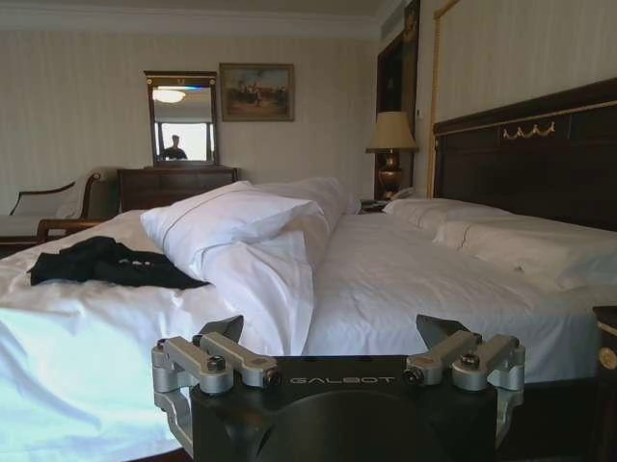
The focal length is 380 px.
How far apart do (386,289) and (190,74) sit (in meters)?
3.76

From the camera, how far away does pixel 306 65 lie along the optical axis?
414.2 cm

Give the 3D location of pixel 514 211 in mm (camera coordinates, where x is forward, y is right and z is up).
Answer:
(1883, 1016, 127)

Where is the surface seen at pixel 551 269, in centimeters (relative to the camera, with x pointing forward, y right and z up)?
(101.6, 65.1, -9.0)

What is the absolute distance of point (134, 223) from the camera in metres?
1.80

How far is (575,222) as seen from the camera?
4.944ft

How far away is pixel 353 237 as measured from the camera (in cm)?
178.3

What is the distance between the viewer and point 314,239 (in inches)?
49.93

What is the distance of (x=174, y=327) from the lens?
0.78 metres

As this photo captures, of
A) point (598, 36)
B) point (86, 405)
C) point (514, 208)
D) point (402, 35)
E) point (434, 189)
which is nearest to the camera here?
point (86, 405)

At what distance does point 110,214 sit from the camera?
3.85 metres

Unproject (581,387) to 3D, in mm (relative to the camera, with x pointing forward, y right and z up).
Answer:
(926, 667, -371)

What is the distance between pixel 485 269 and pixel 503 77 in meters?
1.34

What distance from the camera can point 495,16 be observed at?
204.5 centimetres

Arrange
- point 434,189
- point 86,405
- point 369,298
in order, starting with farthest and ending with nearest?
point 434,189 > point 369,298 > point 86,405

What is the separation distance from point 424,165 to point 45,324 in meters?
2.78

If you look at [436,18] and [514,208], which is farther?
[436,18]

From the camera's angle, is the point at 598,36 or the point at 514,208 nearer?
the point at 598,36

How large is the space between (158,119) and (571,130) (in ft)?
12.32

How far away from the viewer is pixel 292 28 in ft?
13.30

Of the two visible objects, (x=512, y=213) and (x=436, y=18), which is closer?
(x=512, y=213)

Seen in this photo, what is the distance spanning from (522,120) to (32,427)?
6.788 feet

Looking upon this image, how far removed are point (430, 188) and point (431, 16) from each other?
1.29 meters
